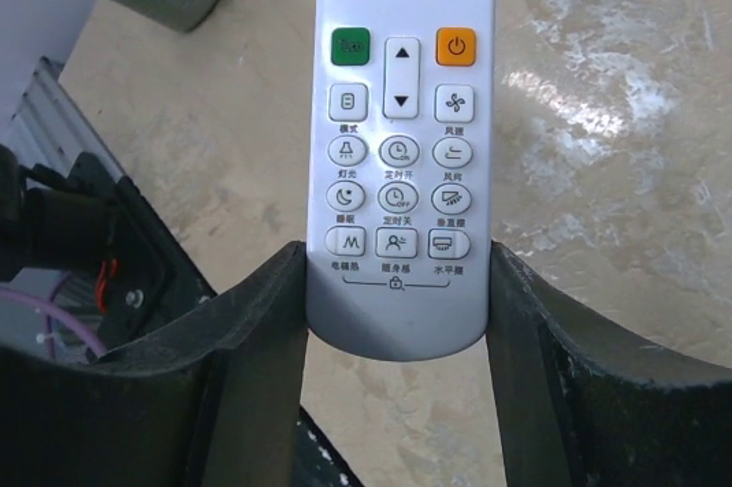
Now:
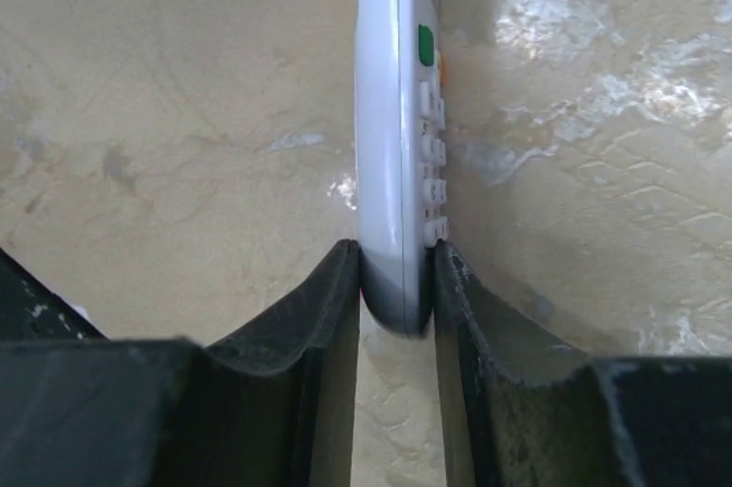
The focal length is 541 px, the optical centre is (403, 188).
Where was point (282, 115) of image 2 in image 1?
hidden
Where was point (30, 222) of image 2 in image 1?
[210, 241]
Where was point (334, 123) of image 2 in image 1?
hidden
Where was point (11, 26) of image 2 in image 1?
[225, 115]
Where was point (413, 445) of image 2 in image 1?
[417, 429]
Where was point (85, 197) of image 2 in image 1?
[247, 231]
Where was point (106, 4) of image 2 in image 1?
[285, 113]
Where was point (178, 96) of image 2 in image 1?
hidden
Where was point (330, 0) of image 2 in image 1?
hidden
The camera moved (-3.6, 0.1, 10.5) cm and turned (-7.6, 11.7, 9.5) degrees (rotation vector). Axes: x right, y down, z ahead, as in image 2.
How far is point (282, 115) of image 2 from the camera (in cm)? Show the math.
In image 1: hidden, so can't triangulate
Depth ≈ 19.7 cm
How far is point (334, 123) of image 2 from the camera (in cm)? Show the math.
In image 1: hidden, so can't triangulate
Depth ≈ 18.9 cm
